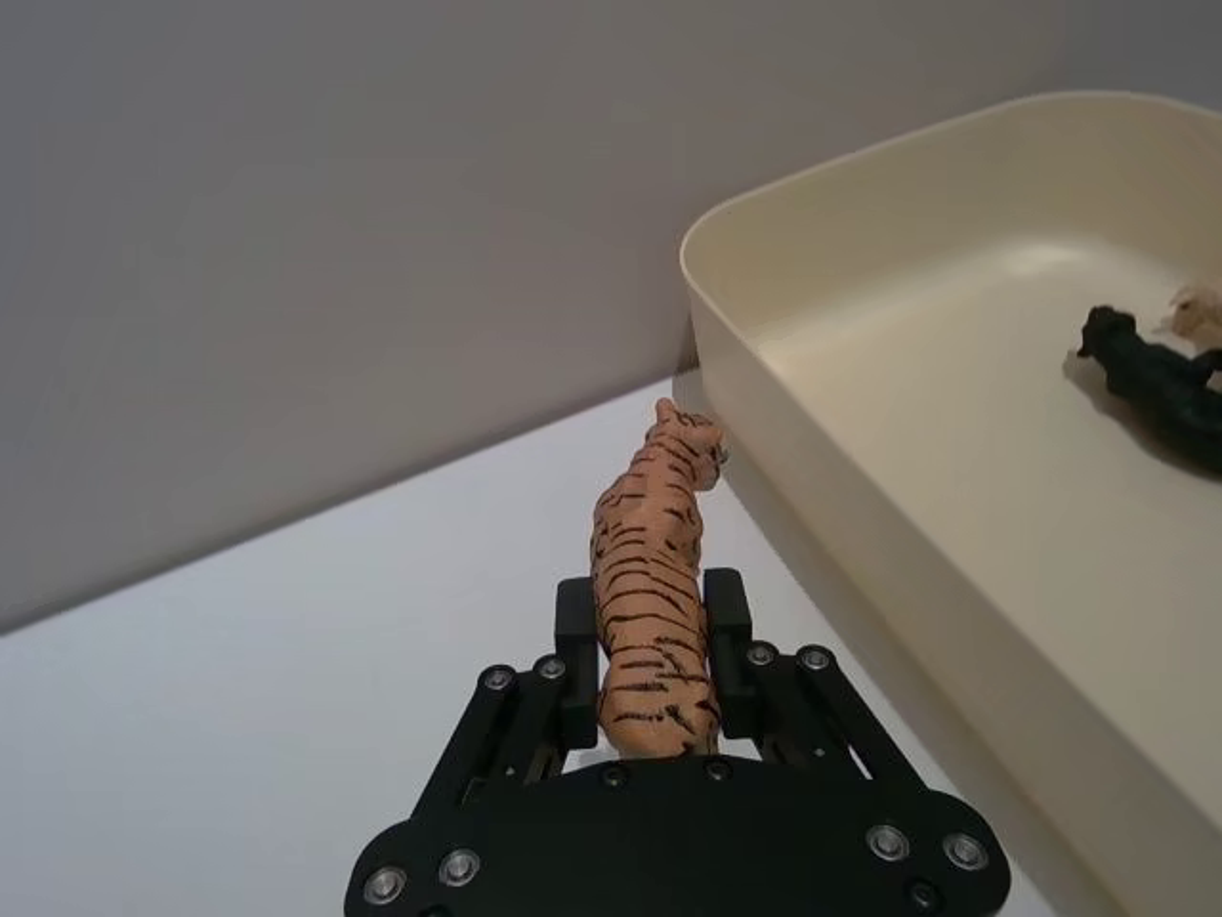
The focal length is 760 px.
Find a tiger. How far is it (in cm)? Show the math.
Position in the image: (653, 583)
Edge pixels: (590, 576), (696, 578)
Apparent span = √((696 − 590)² + (578 − 576)²) = 106 px
True span ≈ 2.4 cm
Distance = focal length × true span / apparent span = 760 × 2.4 / 106 = 17.2 cm
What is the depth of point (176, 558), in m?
0.328
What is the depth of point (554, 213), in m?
0.304
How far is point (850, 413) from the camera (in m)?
0.337
